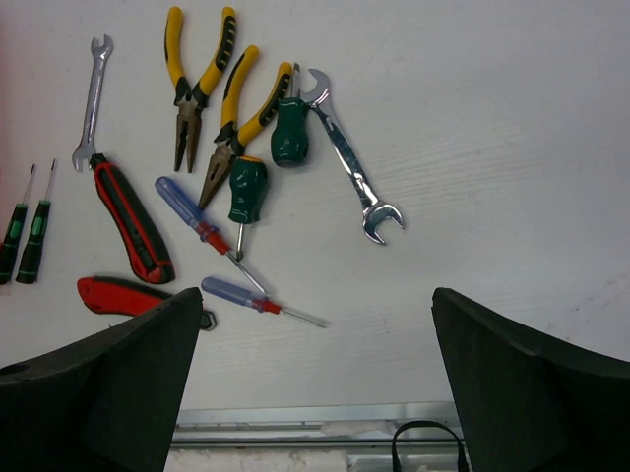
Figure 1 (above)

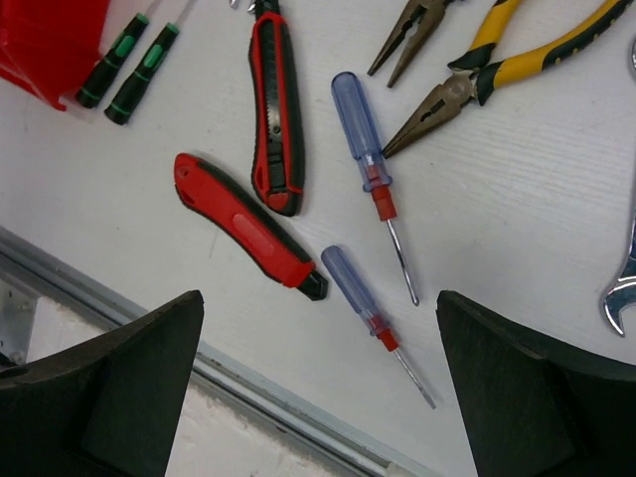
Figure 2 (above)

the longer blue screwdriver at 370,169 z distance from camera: 257 mm
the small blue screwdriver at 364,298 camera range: 271 mm
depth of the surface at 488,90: 233 mm
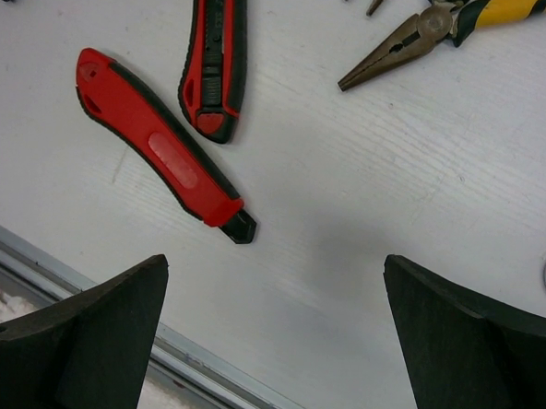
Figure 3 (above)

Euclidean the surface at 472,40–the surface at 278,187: 139 mm
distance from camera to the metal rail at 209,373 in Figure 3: 254 mm
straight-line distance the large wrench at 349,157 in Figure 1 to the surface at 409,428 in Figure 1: 240 mm
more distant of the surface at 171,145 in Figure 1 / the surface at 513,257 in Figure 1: the surface at 171,145 in Figure 1
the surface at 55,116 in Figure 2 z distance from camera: 386 mm
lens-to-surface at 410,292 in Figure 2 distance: 265 mm
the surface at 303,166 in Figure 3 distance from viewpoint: 227 mm
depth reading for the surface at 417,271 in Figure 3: 119 mm
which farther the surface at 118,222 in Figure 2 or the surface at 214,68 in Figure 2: the surface at 118,222 in Figure 2
